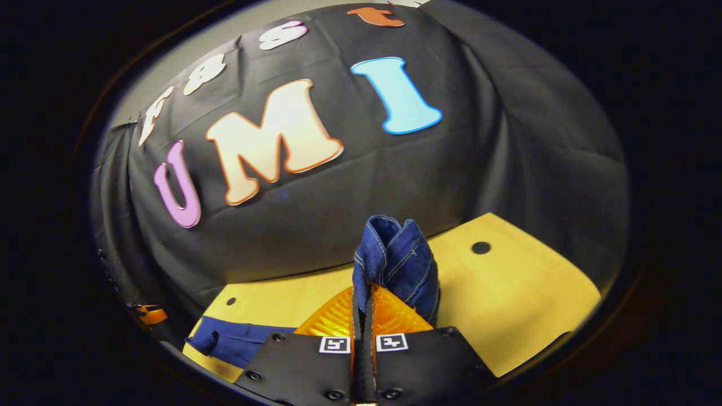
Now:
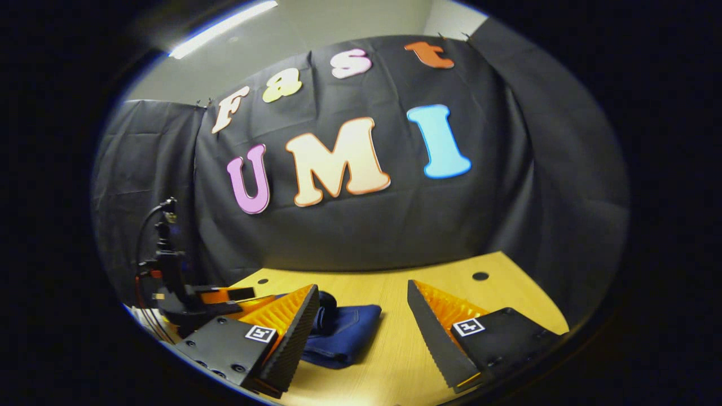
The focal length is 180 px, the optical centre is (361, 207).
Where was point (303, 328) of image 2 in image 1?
on the gripper
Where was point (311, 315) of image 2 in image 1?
on the gripper
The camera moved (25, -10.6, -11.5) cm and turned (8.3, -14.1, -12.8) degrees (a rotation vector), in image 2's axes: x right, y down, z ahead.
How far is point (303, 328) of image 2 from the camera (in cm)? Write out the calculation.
Same point in image 1: it moves with the camera, so can't triangulate
Depth: about 8.4 cm
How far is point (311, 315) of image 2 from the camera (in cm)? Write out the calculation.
Same point in image 1: it moves with the camera, so can't triangulate
Depth: about 10.6 cm
